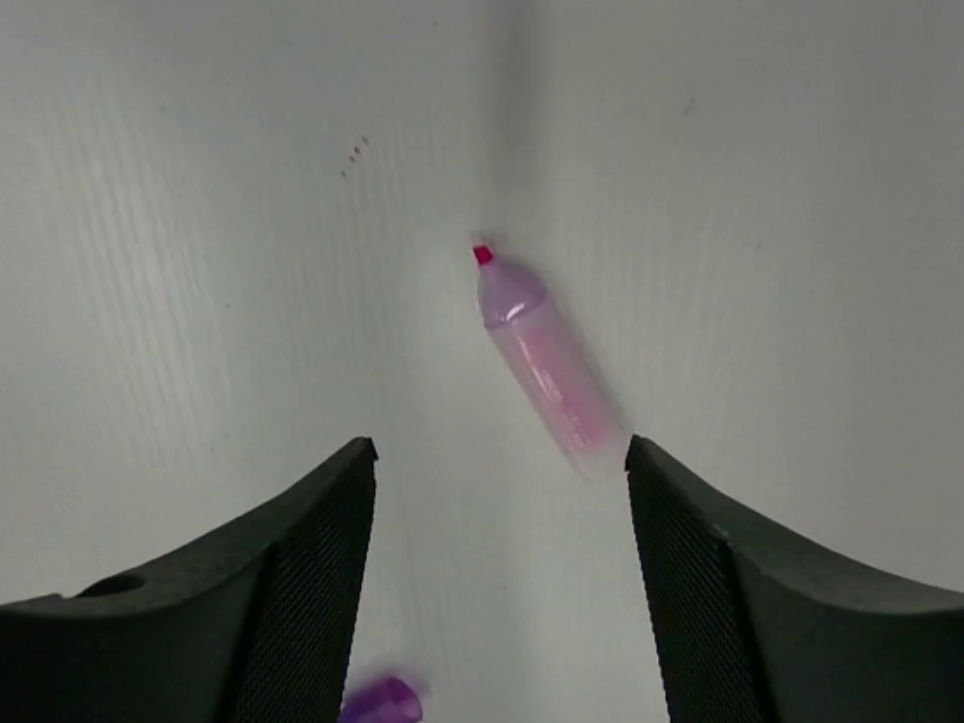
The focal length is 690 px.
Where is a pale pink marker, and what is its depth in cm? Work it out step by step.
Location: (523, 322)
Endpoints: (515, 376), (574, 342)
Apparent span = sqrt((574 - 515)**2 + (376 - 342)**2) = 68 px
Actual span ~ 2.5 cm
Depth = focal length * actual span / apparent span = 690 * 2.5 / 68 = 25.4 cm
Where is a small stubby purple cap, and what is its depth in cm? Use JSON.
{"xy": [383, 706], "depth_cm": 30.0}
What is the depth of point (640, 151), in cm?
21.9
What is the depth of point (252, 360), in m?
0.232
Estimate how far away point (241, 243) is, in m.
0.213
